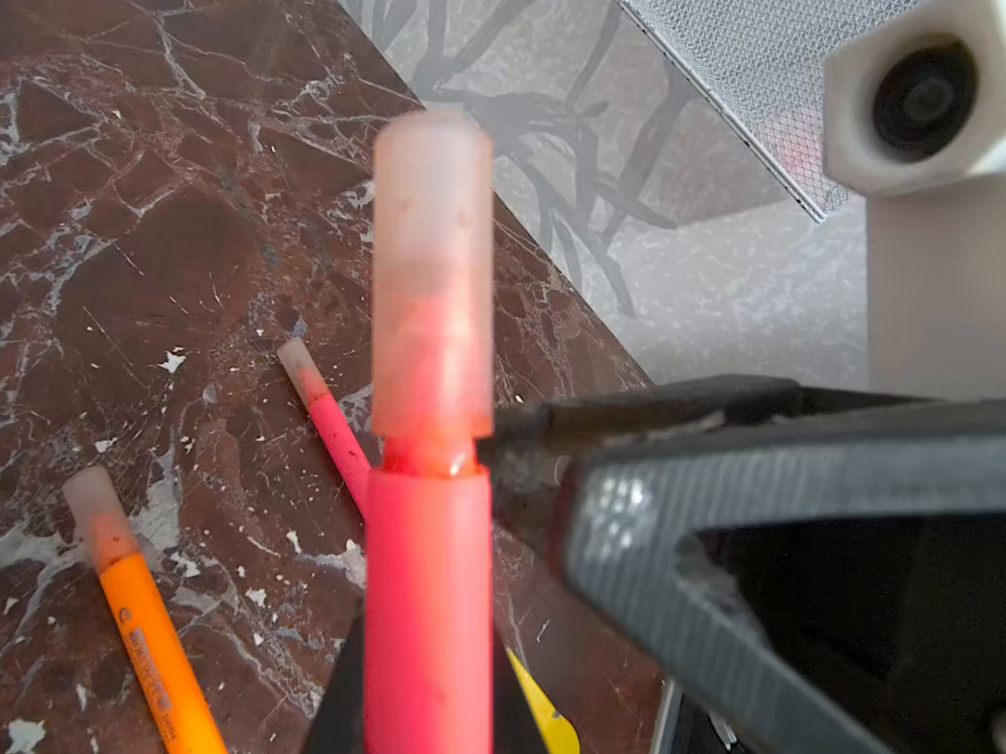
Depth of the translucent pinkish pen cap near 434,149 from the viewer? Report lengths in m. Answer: Around 0.063 m.
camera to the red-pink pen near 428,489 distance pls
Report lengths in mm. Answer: That's 61 mm.
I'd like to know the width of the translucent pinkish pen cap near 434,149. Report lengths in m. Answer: 0.014 m or so.
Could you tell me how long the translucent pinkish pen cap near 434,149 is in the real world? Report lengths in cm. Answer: Maybe 3.5 cm.
